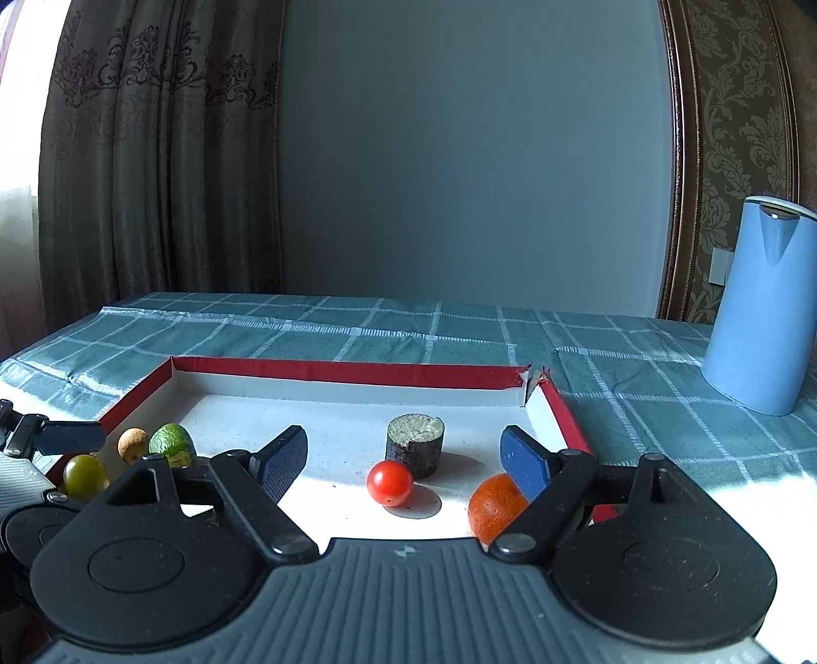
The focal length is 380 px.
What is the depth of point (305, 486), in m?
0.21
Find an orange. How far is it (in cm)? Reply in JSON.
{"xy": [496, 506], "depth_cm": 16.9}
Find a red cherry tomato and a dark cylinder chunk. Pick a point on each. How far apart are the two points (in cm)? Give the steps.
Red cherry tomato: at (389, 483), depth ≈ 19.7 cm
Dark cylinder chunk: at (415, 445), depth ≈ 21.2 cm
Difference across the image ≈ 2.3 cm
Depth difference = 21.2 − 19.7 = 1.5 cm
Distance = √(difference across the image² + depth difference²) = √(2.3² + 1.5²) = 2.7 cm
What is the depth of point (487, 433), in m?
0.27
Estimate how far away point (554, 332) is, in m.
0.47
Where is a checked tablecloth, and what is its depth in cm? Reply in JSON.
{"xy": [358, 327], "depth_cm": 45.8}
